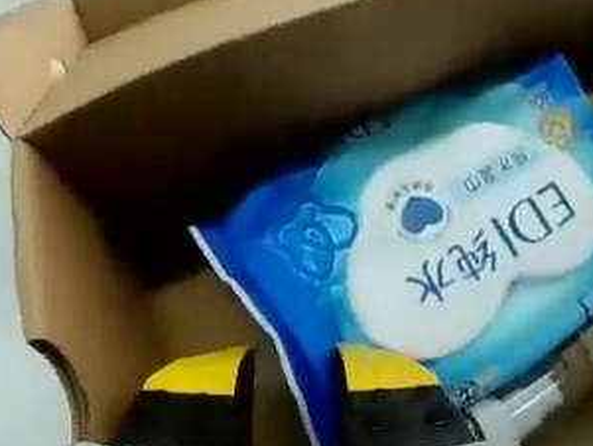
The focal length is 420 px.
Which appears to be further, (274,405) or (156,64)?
(274,405)

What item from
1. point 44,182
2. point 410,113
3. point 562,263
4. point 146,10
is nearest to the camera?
point 44,182

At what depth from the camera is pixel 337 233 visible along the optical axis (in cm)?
14.4

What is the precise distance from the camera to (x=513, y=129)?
15.0 centimetres

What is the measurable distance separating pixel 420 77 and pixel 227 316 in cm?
12.1

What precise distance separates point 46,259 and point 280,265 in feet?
0.25

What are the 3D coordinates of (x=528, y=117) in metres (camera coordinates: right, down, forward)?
(0.098, -0.041, 0.151)

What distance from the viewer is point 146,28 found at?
0.610 ft

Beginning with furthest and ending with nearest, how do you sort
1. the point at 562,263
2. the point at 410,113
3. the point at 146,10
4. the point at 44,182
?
the point at 146,10 → the point at 410,113 → the point at 562,263 → the point at 44,182

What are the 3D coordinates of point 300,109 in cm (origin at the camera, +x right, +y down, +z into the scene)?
(0.1, -3.9, 13.9)

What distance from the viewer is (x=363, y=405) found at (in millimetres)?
77

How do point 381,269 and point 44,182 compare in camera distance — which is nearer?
point 44,182

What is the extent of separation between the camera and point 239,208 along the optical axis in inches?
5.96

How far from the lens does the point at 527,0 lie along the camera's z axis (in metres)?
0.13

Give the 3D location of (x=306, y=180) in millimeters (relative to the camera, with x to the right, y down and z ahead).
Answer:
(4, -15, 152)

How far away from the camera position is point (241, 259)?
144 mm

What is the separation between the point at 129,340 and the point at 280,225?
0.07m

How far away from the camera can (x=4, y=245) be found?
19.1cm

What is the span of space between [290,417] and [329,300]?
1.97 inches

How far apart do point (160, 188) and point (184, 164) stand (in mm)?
13

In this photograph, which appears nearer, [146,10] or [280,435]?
[280,435]

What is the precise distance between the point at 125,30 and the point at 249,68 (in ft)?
0.49

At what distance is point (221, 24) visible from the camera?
0.13 metres
